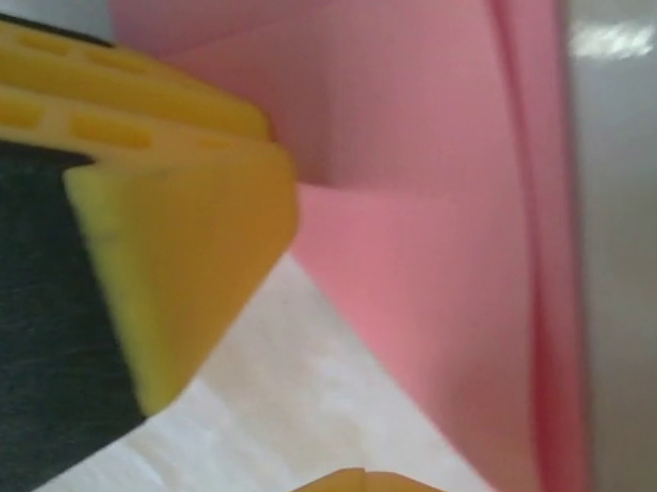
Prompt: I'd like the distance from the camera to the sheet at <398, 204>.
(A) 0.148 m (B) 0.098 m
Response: (B) 0.098 m

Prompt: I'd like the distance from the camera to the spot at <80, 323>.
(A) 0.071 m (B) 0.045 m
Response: (A) 0.071 m

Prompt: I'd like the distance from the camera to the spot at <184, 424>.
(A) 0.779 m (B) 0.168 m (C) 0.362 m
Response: (B) 0.168 m

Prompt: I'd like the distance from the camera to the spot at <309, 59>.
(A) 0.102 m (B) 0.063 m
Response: (A) 0.102 m

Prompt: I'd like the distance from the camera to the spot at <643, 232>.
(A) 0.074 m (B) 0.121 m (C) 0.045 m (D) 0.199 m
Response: (A) 0.074 m

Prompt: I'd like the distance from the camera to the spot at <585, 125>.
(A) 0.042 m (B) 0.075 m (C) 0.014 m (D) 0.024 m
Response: (B) 0.075 m

